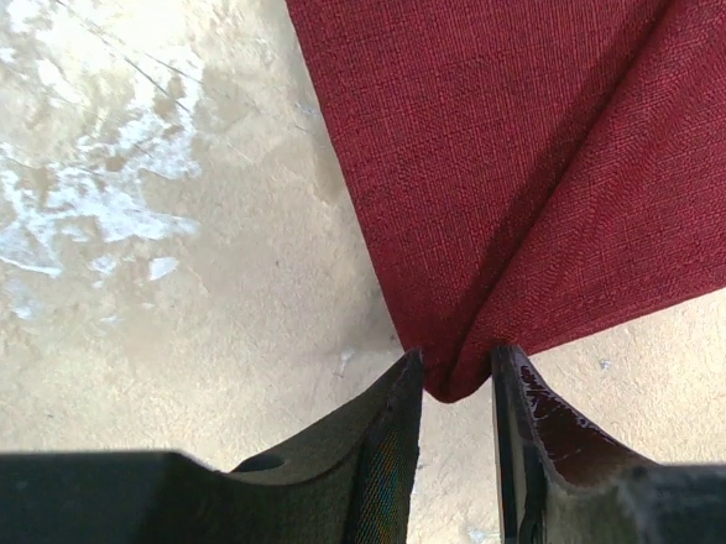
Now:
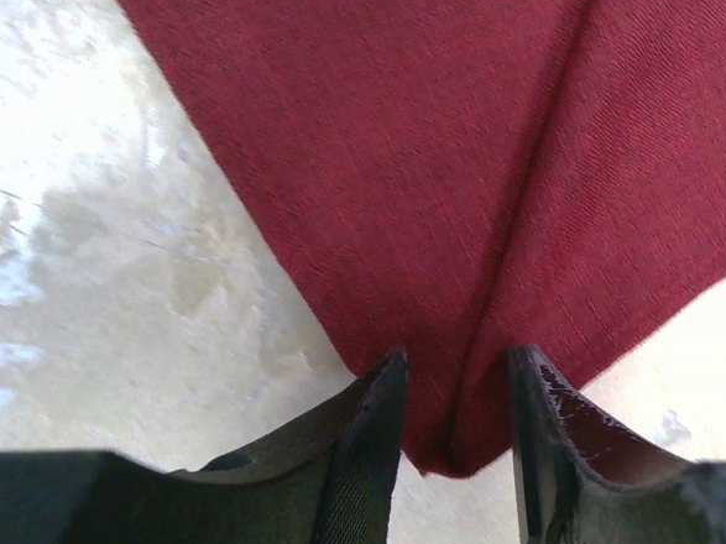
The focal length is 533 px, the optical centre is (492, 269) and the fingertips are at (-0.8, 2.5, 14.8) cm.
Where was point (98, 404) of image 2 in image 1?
[247, 281]
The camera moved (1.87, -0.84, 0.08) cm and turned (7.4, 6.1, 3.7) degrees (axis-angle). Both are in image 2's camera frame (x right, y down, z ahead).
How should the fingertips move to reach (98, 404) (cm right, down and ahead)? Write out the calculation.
Same point in image 1: (247, 281)
Lens distortion: small
With the camera's turn undone = (247, 281) rotated by (-7.4, -6.1, -3.7) degrees = (174, 372)
Parallax in x = 174 − 98 = 76 px
Pixels from centre = 174 − 492 = -318 px
Depth = (focal length × move right − pixels from centre × move ahead) ÷ parallax = (533 × 1.87 − (-318) × 0.08) ÷ 76 = (996.71 − (-25.44)) ÷ 76 = 1022.15 ÷ 76 = 13.4 cm
Right of the camera ≈ -10.1 cm
Down from the camera ≈ 3.4 cm
From the fingertips = (right, down, depth) − fingertips = (-10.1, 3.4, 13.4) − (-0.8, 2.5, 14.8) = (-9.3, 0.9, -1.4) cm
If I closed now, would that point be between the fingertips? no
